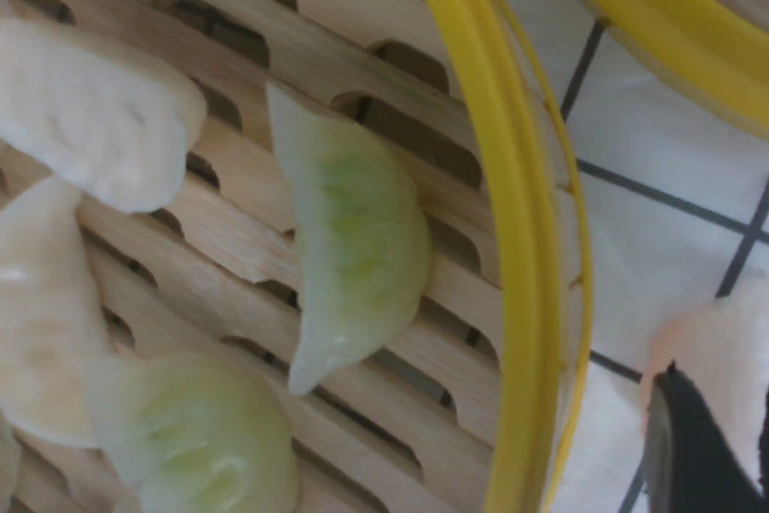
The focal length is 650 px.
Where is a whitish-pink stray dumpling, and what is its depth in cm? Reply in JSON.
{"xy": [51, 331], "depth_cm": 14.3}
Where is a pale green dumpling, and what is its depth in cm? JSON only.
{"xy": [186, 414], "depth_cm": 13.0}
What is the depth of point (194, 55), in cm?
14.0
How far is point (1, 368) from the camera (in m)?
0.140
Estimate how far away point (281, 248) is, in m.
0.140
